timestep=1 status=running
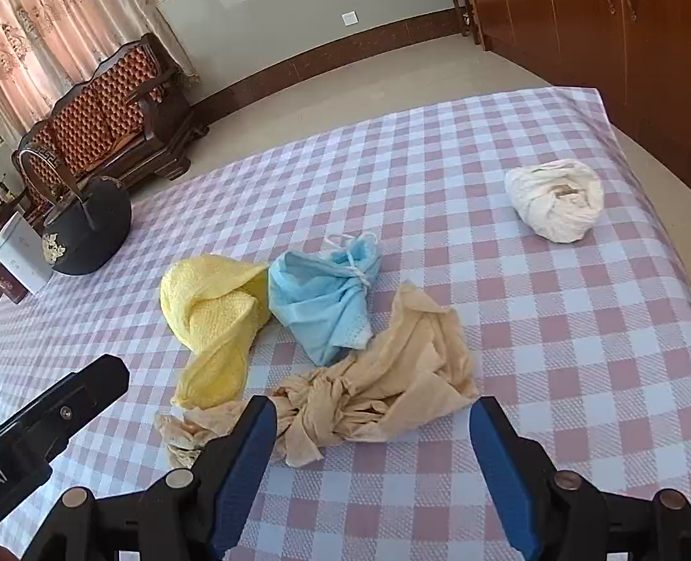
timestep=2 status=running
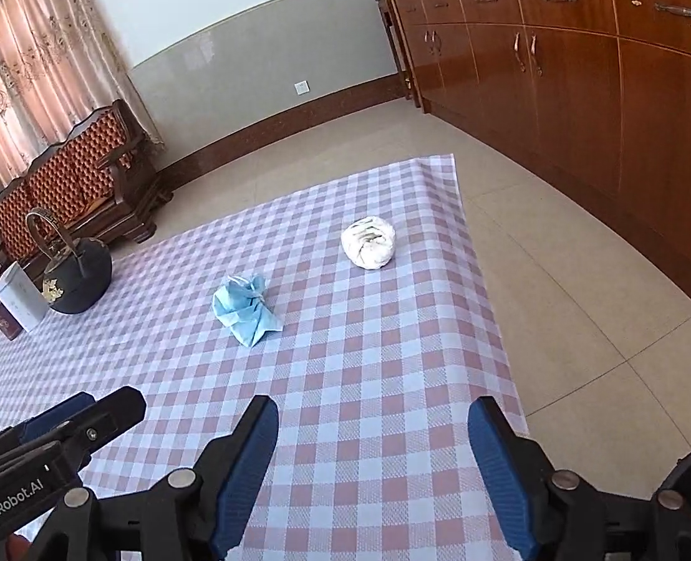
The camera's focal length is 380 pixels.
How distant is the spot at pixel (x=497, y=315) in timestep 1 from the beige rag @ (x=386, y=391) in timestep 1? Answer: 7.0cm
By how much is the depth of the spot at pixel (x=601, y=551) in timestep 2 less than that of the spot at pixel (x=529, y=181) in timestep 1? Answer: 14.1cm
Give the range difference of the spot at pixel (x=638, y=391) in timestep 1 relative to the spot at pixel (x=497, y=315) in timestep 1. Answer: -5.5cm
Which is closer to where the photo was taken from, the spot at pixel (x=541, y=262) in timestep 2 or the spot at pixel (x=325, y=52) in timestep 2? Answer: the spot at pixel (x=541, y=262) in timestep 2
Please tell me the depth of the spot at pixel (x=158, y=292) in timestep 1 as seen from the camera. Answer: 31.9cm
